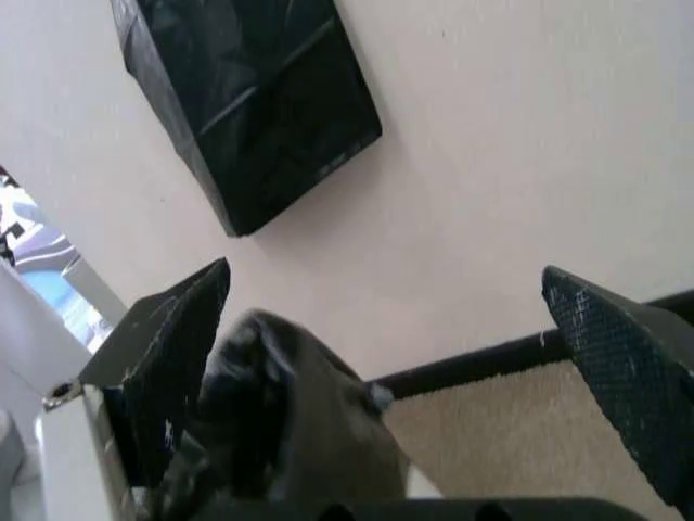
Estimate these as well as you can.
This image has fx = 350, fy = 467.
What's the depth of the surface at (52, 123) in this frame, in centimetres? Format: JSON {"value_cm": 58.6}
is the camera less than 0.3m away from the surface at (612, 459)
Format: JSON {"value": false}
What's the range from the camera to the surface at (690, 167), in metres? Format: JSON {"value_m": 0.409}
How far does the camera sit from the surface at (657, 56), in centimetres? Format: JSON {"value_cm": 36.5}
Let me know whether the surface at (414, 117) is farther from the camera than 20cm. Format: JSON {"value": true}
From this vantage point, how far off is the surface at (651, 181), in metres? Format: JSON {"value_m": 0.427}
